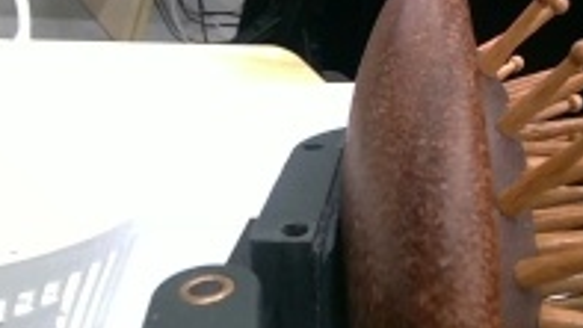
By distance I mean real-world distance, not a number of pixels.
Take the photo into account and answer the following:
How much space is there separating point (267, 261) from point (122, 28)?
1.75m

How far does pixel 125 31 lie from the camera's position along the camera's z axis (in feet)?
5.69

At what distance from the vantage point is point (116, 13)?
1738 mm

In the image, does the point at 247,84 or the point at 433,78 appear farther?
the point at 247,84

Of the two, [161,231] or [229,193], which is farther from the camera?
[229,193]

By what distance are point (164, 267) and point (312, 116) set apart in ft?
0.72

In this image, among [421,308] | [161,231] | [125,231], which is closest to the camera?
[421,308]

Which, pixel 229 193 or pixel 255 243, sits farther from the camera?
pixel 229 193

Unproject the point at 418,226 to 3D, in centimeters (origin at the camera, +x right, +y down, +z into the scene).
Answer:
(1.4, 0.7, 7.2)

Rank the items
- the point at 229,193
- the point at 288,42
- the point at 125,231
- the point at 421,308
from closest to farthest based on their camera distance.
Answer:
the point at 421,308
the point at 125,231
the point at 229,193
the point at 288,42

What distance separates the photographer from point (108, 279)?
0.25 meters

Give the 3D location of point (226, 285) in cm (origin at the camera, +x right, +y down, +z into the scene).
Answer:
(-0.7, 1.4, 7.7)

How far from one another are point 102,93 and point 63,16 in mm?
1410

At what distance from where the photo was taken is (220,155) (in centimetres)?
45.3

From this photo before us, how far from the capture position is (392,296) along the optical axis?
7.2 cm

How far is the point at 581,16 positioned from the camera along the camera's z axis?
1190mm

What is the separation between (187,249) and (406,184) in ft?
1.01

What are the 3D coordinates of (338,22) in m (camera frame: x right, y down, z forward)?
(0.116, -0.340, 1.537)

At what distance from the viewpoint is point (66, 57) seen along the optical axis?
0.50 m

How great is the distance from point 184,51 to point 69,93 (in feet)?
0.41

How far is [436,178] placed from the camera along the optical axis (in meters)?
0.07

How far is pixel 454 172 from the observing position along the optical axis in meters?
0.07

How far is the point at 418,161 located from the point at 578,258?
0.088ft
